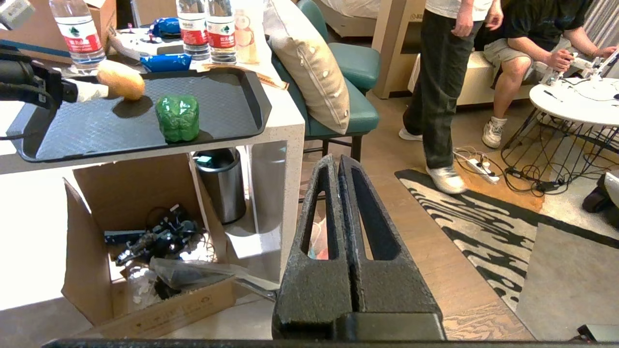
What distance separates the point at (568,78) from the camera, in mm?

2113 mm

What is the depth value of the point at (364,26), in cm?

321.4 cm

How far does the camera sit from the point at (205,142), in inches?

21.8 in

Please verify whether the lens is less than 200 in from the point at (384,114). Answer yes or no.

Yes

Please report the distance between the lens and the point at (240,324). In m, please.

1.171 m

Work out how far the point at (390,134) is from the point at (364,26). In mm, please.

1607 mm

